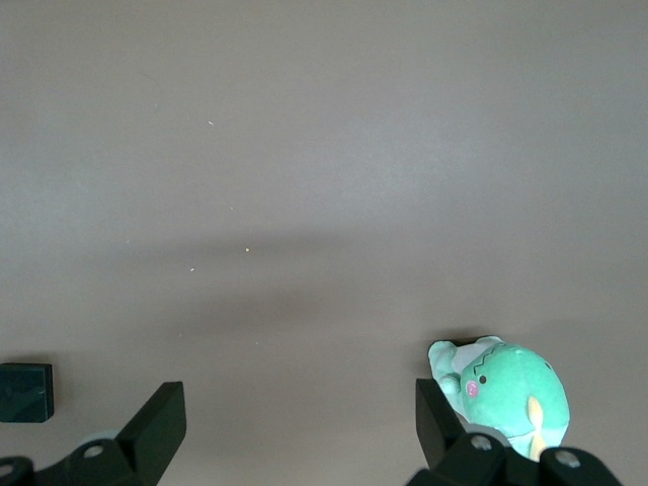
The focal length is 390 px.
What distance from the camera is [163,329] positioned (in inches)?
21.99

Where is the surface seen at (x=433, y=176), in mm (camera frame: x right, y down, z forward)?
(144, -91, 526)

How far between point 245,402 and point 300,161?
1.160 ft

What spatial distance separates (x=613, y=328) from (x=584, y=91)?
0.326 metres

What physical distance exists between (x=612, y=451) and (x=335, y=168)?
56.7 cm

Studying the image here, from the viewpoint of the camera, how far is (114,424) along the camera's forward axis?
0.577 meters

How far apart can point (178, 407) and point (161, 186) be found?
45.0cm

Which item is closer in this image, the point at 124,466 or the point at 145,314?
the point at 124,466

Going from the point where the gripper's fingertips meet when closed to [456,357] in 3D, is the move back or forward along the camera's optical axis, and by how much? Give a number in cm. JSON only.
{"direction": "forward", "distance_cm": 32.3}

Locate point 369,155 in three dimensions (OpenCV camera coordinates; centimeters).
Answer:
(5.7, -11.9, 52.5)

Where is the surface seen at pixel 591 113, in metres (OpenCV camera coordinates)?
(0.349, -0.172, 0.511)

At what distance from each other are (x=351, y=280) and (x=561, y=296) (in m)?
0.291

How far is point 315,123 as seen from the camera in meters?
0.523

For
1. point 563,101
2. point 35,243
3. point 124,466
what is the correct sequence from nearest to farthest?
1. point 124,466
2. point 563,101
3. point 35,243

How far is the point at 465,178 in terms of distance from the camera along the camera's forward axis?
525mm

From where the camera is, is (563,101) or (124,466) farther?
(563,101)

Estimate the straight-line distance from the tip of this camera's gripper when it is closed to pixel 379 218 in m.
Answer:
0.391

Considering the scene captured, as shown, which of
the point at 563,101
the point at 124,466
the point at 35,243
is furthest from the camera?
the point at 35,243

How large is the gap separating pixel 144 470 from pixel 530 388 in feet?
1.214

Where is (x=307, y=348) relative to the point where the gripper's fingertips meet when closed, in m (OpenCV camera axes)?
(-0.016, 0.088, 0.393)

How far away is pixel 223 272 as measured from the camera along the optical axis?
0.548 m

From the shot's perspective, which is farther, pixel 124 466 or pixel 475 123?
pixel 475 123

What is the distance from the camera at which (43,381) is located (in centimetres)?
55.0

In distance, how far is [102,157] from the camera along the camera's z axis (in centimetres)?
53.5

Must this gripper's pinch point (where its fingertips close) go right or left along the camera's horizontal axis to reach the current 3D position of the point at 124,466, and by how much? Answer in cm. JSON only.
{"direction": "left", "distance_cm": 4.0}

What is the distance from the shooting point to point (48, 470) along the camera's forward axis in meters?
0.105

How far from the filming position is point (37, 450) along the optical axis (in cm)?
58.3
